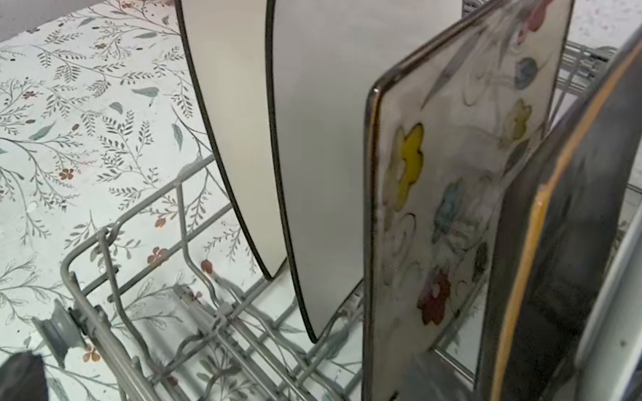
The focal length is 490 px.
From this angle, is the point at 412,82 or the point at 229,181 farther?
the point at 229,181

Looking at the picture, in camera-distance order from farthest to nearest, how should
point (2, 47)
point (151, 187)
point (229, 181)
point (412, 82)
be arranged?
point (2, 47) > point (151, 187) > point (229, 181) > point (412, 82)

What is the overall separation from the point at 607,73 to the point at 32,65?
0.555m

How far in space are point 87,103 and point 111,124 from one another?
0.046m

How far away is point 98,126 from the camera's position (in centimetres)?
46.6

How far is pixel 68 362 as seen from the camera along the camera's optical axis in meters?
0.322

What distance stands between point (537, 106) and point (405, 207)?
15.6 cm

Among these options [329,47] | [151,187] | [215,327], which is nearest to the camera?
[329,47]

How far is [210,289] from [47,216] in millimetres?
160

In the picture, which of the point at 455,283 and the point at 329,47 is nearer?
the point at 329,47

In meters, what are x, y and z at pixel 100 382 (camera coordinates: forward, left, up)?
(0.319, 0.143, -0.108)

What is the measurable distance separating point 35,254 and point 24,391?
1.092 ft

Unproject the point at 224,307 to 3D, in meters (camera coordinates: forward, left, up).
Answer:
(0.358, 0.070, -0.068)

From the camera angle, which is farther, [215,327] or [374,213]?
[215,327]

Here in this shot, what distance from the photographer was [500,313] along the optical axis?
19.5 centimetres

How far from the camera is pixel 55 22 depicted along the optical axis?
582 mm

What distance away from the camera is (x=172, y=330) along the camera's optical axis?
34.8 cm

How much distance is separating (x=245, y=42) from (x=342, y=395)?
213mm

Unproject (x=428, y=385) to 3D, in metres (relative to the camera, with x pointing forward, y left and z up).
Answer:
(0.096, -0.017, -0.028)

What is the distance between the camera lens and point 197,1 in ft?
0.821

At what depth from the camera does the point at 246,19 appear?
0.933ft

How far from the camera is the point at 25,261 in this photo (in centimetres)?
36.0

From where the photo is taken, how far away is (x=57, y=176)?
0.419 metres
